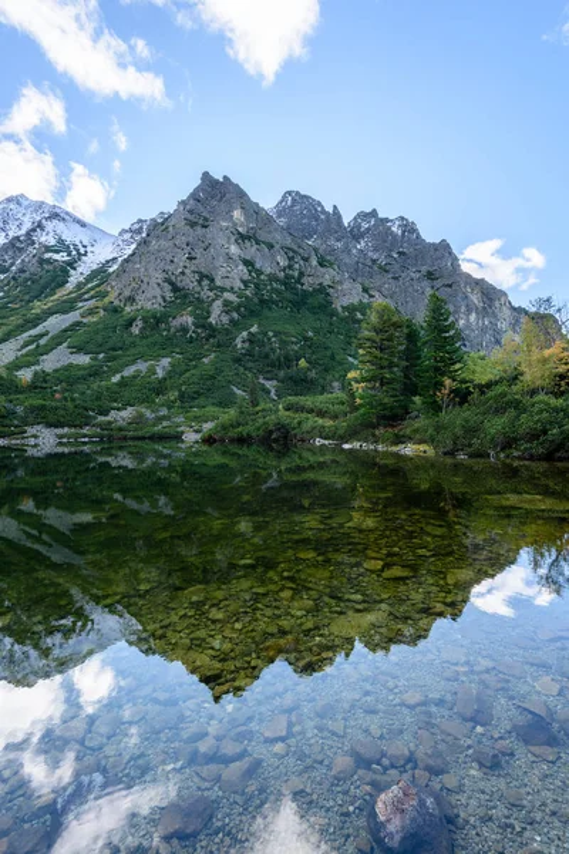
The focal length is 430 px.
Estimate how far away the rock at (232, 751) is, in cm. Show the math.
Opposite edges: (218, 747), (244, 755)
True span: about 24.4 cm
Apparent span = sqrt((244 - 218)^2 + (755 - 747)^2) = 27 px
Distance from the camera = focal length * true span / apparent span = 430 * 24.4 / 27 = 388.6 cm
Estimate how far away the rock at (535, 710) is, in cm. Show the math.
Opposite edges: (516, 702), (552, 720)
True span: about 40.0 cm
Apparent span = sqrt((552 - 516)^2 + (720 - 702)^2) = 40 px
Distance from the camera = focal length * true span / apparent span = 430 * 40.0 / 40 = 430.0 cm
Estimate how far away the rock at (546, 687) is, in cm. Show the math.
Opposite edges: (535, 685), (561, 685)
True span: about 27.6 cm
Apparent span = 561 - 535 = 26 px
Distance from the camera = focal length * true span / apparent span = 430 * 27.6 / 26 = 456.5 cm
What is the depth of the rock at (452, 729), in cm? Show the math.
Opposite edges: (438, 727), (468, 731)
True span: about 28.3 cm
Apparent span = sqrt((468 - 438)^2 + (731 - 727)^2) = 30 px
Distance from the camera = focal length * true span / apparent span = 430 * 28.3 / 30 = 405.6 cm
